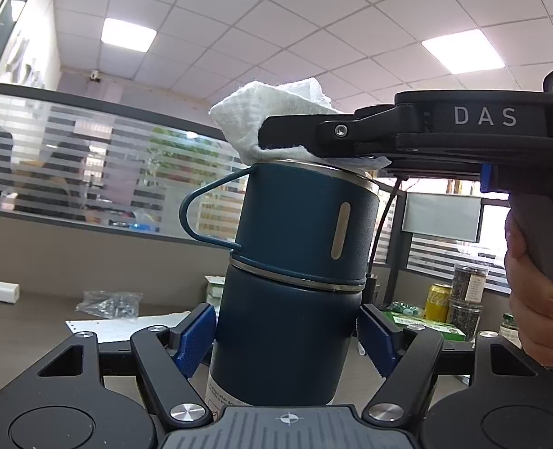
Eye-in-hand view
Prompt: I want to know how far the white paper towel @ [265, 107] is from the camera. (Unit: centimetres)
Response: About 13.9 centimetres

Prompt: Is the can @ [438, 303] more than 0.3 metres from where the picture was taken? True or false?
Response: True

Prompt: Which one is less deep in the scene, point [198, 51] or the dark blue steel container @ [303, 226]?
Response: The dark blue steel container @ [303, 226]

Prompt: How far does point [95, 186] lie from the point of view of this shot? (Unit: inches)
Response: About 20.5 inches

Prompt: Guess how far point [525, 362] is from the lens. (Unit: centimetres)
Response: About 6.4 centimetres

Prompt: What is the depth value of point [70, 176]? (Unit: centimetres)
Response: About 49.6 centimetres

